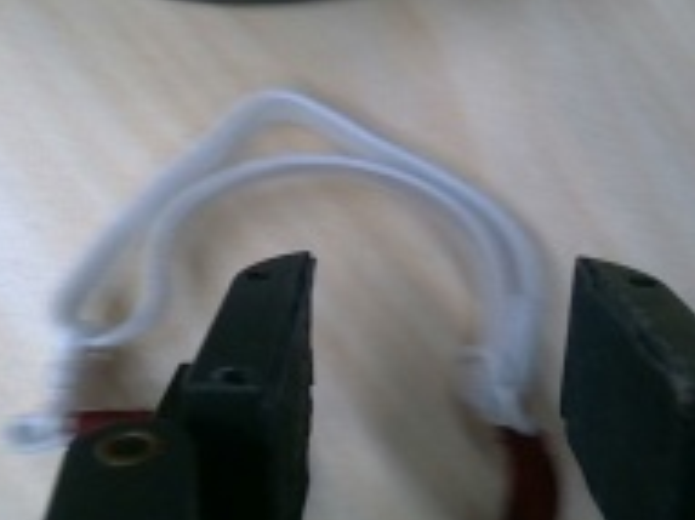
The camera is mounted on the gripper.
**the depth at pixel (x=518, y=150)?
A. 127mm
B. 77mm**
A

**is the camera less than 80mm away from pixel (x=12, y=278)
A. Yes
B. No**
B

**I'd like to know the distance between pixel (x=314, y=190) and pixel (x=580, y=67).
A. 23mm
B. 98mm
C. 47mm
D. 11mm**
C

**In this picture, how far from the camera is pixel (x=314, y=190)?
A. 232mm
B. 129mm**
B

**Please tell me the depth of pixel (x=205, y=303) as seen from the camera.
A. 233mm
B. 129mm**
B

**How far would I have to move to get from pixel (x=205, y=303) to pixel (x=347, y=129) in a straight line?
A. 36mm
B. 12mm
C. 21mm**
A

**How far do you reckon pixel (x=172, y=34) is from pixel (x=12, y=278)?
A. 30mm
B. 48mm**
B

**What depth would a depth sensor at the camera report for pixel (x=347, y=129)?
A. 260mm
B. 129mm**
B

